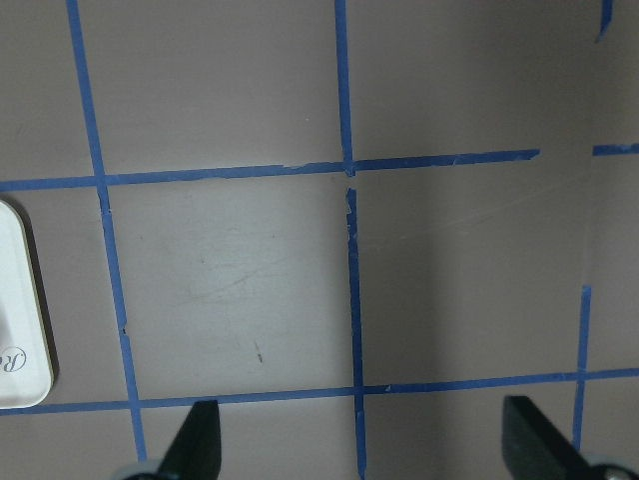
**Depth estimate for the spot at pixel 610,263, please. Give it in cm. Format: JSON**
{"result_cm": 47.3}

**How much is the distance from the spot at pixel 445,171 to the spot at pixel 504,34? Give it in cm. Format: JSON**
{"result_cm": 13.3}

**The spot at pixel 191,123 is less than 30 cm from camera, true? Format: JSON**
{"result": false}

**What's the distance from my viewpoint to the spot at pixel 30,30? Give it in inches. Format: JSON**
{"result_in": 16.4}

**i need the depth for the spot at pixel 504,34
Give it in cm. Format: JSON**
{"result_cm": 42.4}

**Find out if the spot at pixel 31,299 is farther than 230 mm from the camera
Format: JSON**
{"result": true}

